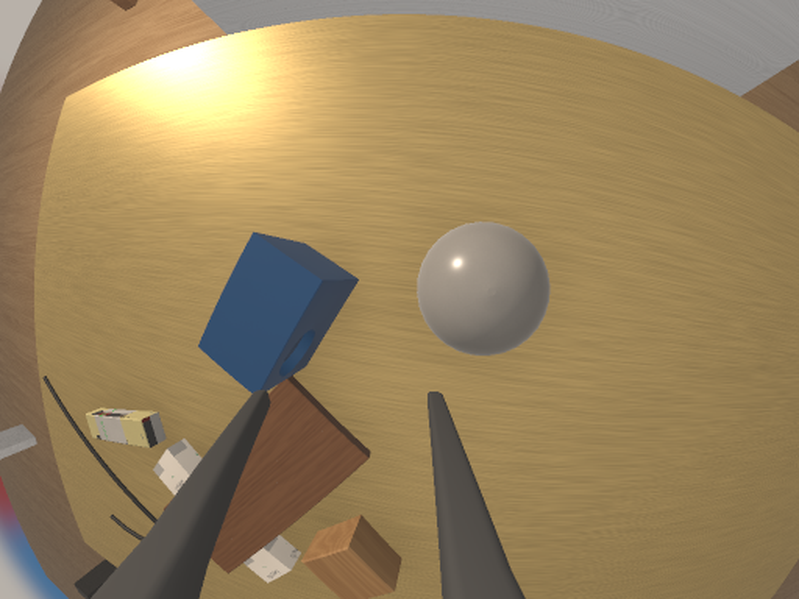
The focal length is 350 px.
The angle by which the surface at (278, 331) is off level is 0 degrees.
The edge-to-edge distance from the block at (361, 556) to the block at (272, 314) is 0.119 m.
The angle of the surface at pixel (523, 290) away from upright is 64 degrees.
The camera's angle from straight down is 9 degrees.
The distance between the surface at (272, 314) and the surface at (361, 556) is 0.171 m.
